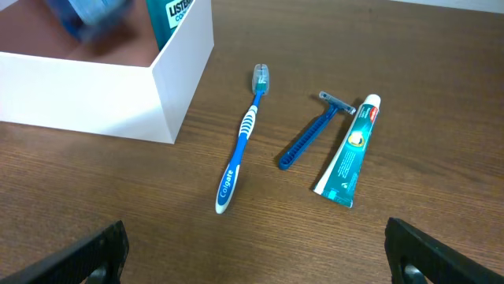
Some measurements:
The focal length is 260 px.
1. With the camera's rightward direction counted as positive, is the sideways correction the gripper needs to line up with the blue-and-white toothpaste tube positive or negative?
positive
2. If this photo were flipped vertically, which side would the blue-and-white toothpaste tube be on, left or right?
right
